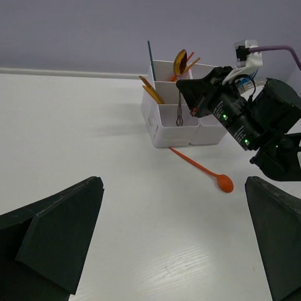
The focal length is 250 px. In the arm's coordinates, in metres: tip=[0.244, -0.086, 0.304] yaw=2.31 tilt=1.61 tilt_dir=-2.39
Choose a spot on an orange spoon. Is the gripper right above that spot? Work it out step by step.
Orange spoon: at (201, 168)
Spot straight below the gripper: (117, 290)
Error right in the picture ≈ 0.145 m
Error up in the picture ≈ 0.258 m
Picture right, in the arm's axes = (cos(yaw), sin(yaw)) = (cos(2.31), sin(2.31)) = (-0.674, 0.739)
Picture up, in the arm's axes = (-sin(yaw), cos(yaw)) = (-0.739, -0.674)
Move = error right * picture right + error up * picture up = 0.145 * (-0.674, 0.739) + 0.258 * (-0.739, -0.674) = (-0.288, -0.067) m
Goal = tip + move = (0.244, -0.086) + (-0.288, -0.067) = (-0.044, -0.153) m
Distance to move = sqrt((-0.288)^2 + (-0.067)^2) = 0.296 m
Lined up (within 0.02 m)? 0.296 >= 0.02, so no
